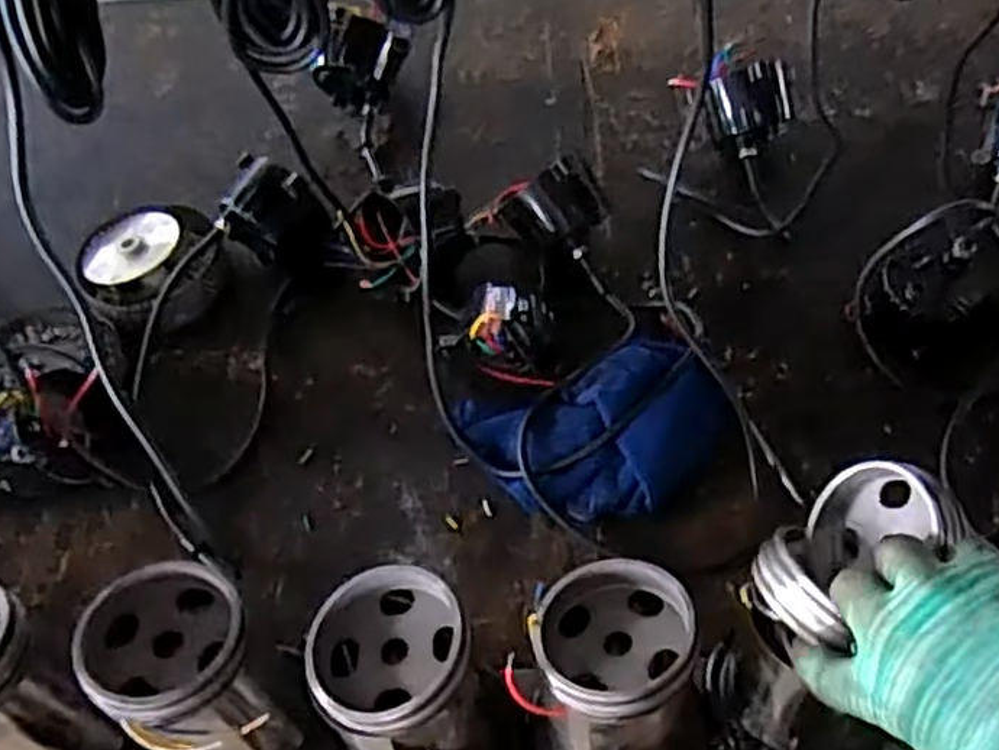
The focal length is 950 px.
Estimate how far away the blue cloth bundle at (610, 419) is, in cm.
77.4
